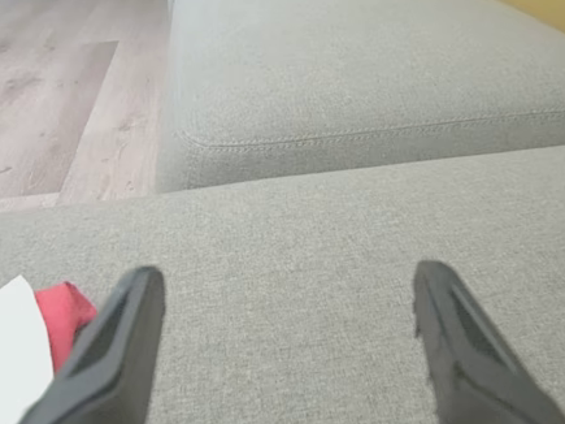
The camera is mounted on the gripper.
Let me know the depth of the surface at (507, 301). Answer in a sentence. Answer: Along the camera's viewing axis, the surface at (507, 301) is 315 millimetres out.
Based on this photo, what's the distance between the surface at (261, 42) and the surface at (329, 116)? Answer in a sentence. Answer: The distance of the surface at (261, 42) from the surface at (329, 116) is about 234 millimetres.
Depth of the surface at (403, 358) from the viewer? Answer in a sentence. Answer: From where the picture was taken, the surface at (403, 358) is about 288 millimetres away.
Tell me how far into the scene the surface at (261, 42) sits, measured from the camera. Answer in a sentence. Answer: The z-distance from the camera to the surface at (261, 42) is 842 millimetres.
